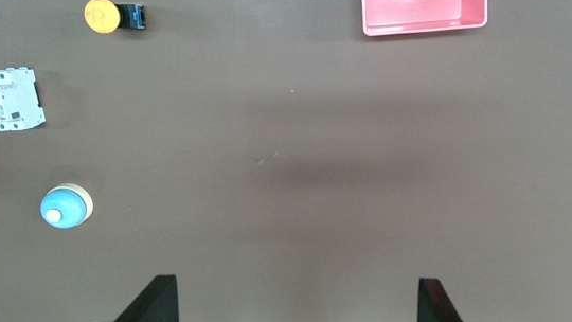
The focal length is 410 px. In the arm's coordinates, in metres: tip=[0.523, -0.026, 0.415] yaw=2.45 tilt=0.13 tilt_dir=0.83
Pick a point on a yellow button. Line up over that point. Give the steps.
Yellow button: at (101, 13)
Going straight down, the gripper lands at: (319, 109)
Offset right in the image ~ -0.244 m
Offset up in the image ~ 0.129 m
Image right, in the arm's axes = (cos(yaw), sin(yaw)) = (cos(2.45), sin(2.45)) = (-0.770, 0.638)
Image up, in the arm's axes = (-sin(yaw), cos(yaw)) = (-0.638, -0.770)
Move = offset right * image right + offset up * image up = -0.244 * (-0.770, 0.638) + 0.129 * (-0.638, -0.770) = (0.106, -0.255) m
Target = tip + move = (0.523, -0.026) + (0.106, -0.255) = (0.629, -0.281) m
Length of the move = sqrt(0.106**2 + (-0.255)**2) = 0.276 m
Lined up to begin with (within 0.02 m)? 0.276 >= 0.02, so no
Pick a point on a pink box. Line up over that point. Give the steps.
Pink box: at (422, 29)
Going straight down, the gripper lands at: (319, 109)
Offset right in the image ~ 0.131 m
Offset up in the image ~ 0.106 m
Image right, in the arm's axes = (cos(yaw), sin(yaw)) = (cos(2.45), sin(2.45)) = (-0.770, 0.638)
Image up, in the arm's axes = (-sin(yaw), cos(yaw)) = (-0.638, -0.770)
Move = offset right * image right + offset up * image up = 0.131 * (-0.770, 0.638) + 0.106 * (-0.638, -0.770) = (-0.168, 0.002) m
Target = tip + move = (0.523, -0.026) + (-0.168, 0.002) = (0.355, -0.024) m
Length of the move = sqrt((-0.168)**2 + 0.002**2) = 0.168 m
Lined up to begin with (within 0.02 m)? 0.168 >= 0.02, so no
